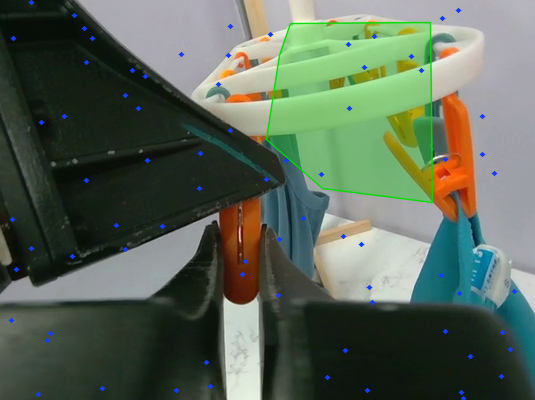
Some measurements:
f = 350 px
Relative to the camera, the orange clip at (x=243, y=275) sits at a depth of 12 cm.
